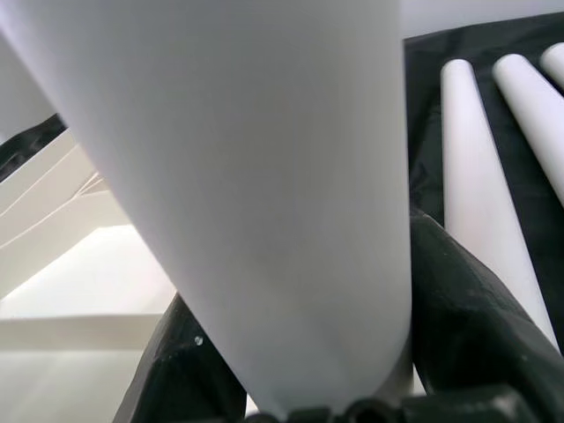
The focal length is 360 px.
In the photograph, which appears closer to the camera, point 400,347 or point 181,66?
point 181,66

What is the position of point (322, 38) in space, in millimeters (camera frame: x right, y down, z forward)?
(5, -21, 44)

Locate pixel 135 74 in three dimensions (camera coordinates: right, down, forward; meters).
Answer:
(-0.018, -0.016, 0.043)

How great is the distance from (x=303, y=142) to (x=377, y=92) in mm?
14

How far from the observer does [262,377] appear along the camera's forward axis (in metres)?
0.061

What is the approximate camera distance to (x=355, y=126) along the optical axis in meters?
0.051

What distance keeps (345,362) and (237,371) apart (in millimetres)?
19

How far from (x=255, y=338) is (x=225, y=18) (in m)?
0.045

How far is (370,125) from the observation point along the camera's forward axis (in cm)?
5.3

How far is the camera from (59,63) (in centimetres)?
4.4

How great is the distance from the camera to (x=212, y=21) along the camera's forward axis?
1.59 inches

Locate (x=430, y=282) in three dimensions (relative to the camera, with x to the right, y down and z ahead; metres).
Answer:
(0.025, 0.013, 0.061)

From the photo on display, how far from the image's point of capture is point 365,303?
0.179 feet

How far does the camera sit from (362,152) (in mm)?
54

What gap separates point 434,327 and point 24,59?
0.236 feet

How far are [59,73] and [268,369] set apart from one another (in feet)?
0.174

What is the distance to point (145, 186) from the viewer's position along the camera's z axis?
53mm

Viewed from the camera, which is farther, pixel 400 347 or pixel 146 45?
pixel 400 347

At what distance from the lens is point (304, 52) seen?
0.044m
